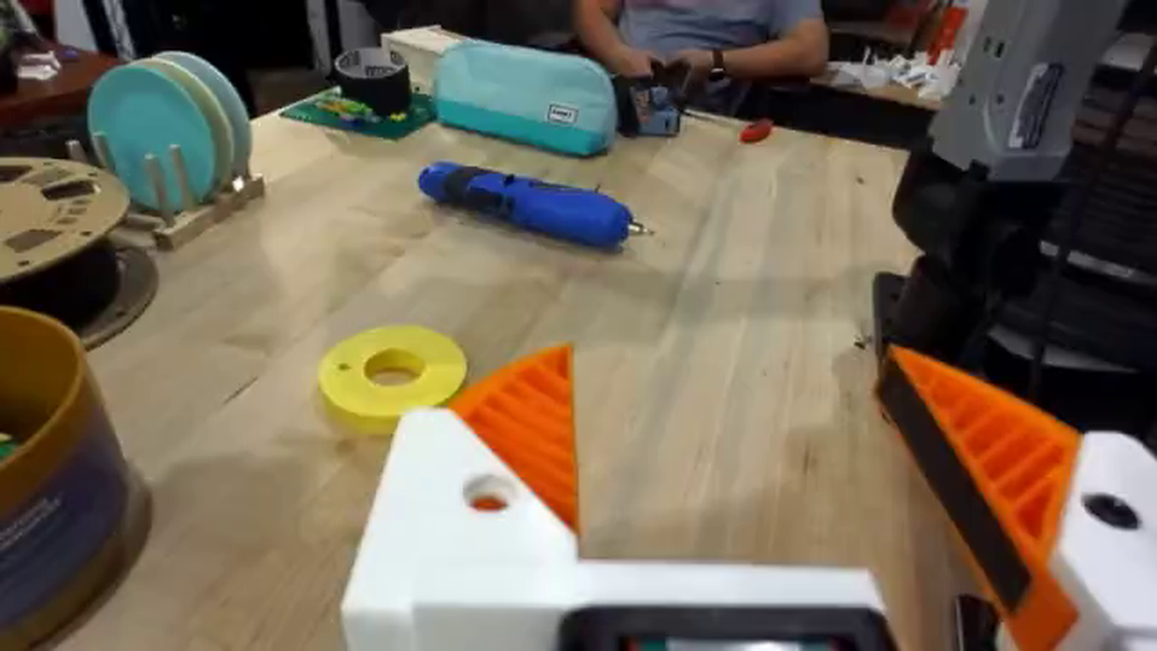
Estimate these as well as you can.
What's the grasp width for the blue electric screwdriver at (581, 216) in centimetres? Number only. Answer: 4.3
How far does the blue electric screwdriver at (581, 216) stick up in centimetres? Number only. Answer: 4.2
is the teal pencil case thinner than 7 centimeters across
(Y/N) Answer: N
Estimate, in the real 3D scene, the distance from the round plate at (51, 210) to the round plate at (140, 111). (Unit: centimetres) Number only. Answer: 13.9
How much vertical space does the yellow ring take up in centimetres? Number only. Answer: 1.7
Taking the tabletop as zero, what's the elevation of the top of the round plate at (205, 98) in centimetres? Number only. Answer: 11.9
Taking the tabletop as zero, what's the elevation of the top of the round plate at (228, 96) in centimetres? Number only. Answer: 12.0
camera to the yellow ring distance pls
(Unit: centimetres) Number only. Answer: 41.7
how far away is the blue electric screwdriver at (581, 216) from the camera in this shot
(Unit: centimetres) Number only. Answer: 56.9
